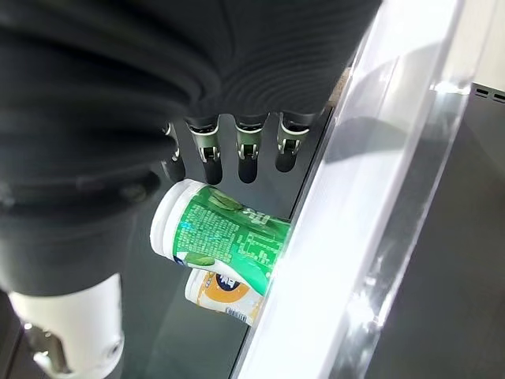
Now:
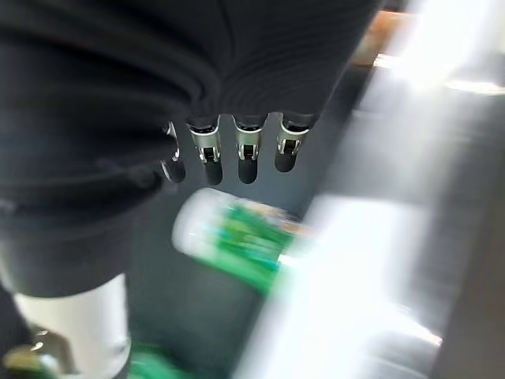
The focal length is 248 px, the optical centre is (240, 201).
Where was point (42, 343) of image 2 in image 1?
on the gripper
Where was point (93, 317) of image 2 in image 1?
on the gripper
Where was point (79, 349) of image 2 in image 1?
on the gripper
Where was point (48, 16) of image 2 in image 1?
on the gripper
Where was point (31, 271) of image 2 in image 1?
on the gripper
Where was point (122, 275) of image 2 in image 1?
on the gripper
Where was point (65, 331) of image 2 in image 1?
on the gripper
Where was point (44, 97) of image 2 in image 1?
on the gripper
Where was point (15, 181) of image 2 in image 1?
on the gripper
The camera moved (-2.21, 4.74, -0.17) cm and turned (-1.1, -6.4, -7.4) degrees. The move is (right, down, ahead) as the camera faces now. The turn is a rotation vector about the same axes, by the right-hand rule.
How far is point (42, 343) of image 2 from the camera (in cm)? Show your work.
Match in image 1: it moves with the camera, so can't triangulate
Depth by eye ~ 6.7 cm
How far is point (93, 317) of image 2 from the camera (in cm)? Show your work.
Match in image 1: it moves with the camera, so can't triangulate
Depth by eye ~ 6.8 cm
